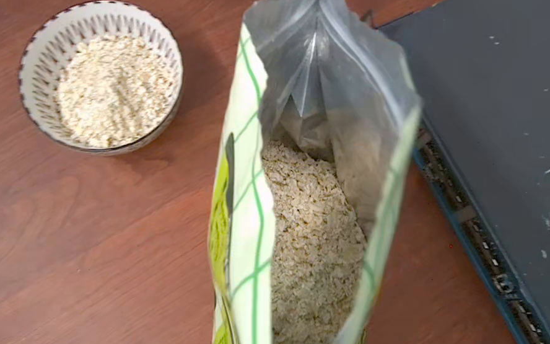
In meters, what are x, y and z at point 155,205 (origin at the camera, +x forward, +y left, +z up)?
(0.344, 0.097, -0.026)

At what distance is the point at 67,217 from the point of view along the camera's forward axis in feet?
1.10

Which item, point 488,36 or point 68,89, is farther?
point 488,36

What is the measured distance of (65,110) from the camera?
31.9cm

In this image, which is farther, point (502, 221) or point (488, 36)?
point (488, 36)

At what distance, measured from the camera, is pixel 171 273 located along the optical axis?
1.083 ft

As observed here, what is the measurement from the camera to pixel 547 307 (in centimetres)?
30.0

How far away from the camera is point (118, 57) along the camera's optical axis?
32.3cm

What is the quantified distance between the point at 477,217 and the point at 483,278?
57mm

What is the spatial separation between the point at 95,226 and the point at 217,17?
20.7 centimetres

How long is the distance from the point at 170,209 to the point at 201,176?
3.5cm

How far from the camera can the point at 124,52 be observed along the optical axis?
1.071 feet

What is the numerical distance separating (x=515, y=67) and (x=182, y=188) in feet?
1.00

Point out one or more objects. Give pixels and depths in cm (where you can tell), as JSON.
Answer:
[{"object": "bowl", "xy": [39, 69], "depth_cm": 31.6}, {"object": "pouch", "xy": [244, 232]}, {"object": "desk", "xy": [41, 303], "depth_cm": 31.7}, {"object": "worktop", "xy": [8, 271], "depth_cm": 32.1}]

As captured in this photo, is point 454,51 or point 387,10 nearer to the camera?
point 454,51

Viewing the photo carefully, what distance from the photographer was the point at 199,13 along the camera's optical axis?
401 millimetres

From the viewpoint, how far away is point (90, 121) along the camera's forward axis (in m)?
0.31

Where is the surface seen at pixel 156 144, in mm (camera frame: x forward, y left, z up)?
(359, 100, 21)
